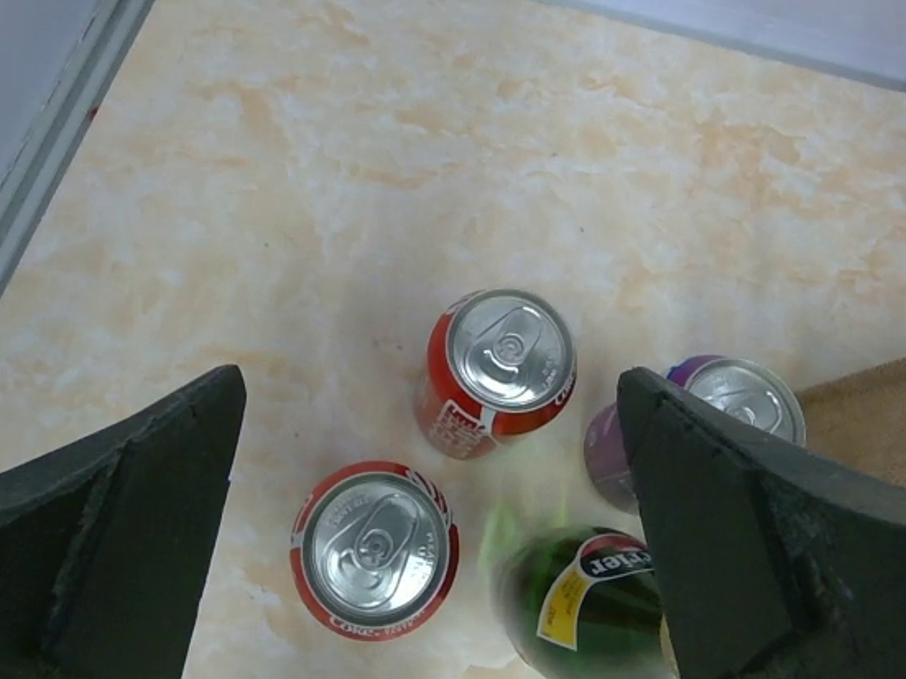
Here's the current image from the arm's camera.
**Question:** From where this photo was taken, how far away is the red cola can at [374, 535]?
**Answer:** The depth is 9 in.

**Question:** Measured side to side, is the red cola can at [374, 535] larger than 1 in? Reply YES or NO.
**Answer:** YES

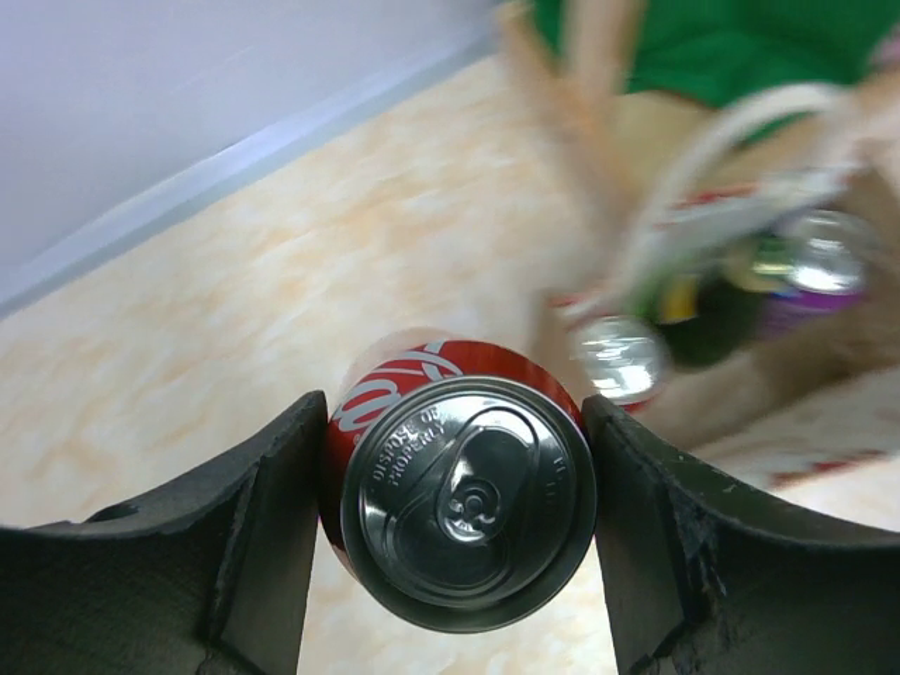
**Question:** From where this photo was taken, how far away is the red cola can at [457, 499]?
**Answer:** The depth is 4 in.

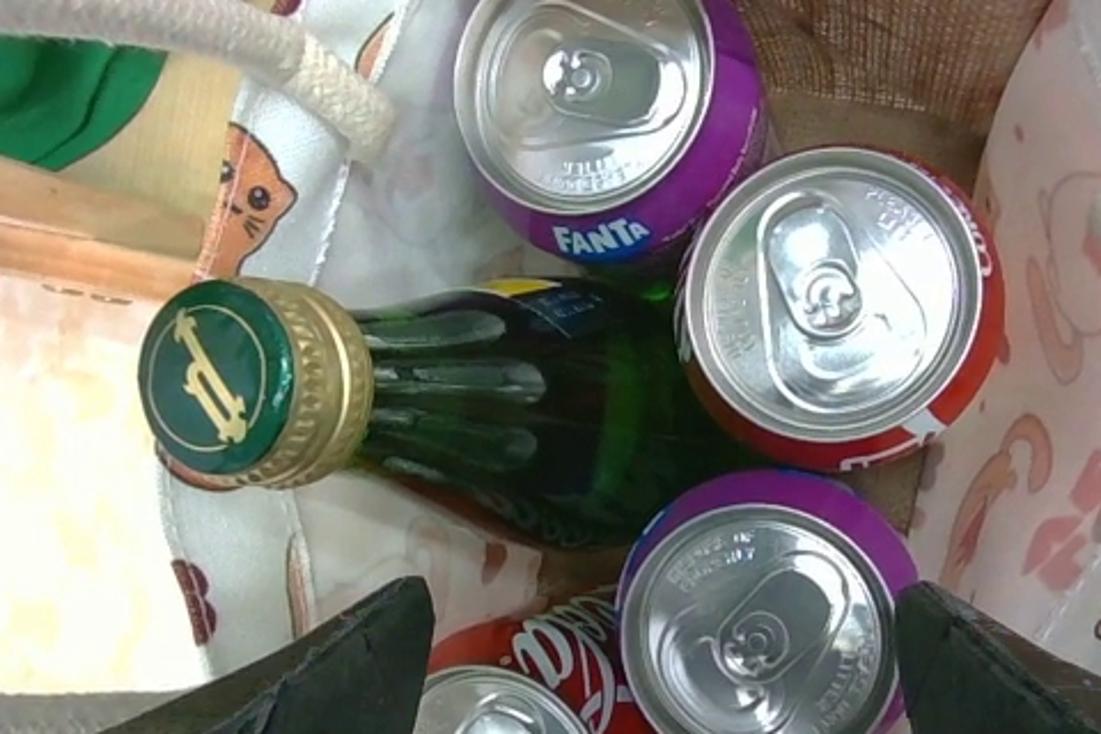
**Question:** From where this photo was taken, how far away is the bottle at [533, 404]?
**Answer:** The depth is 7 in.

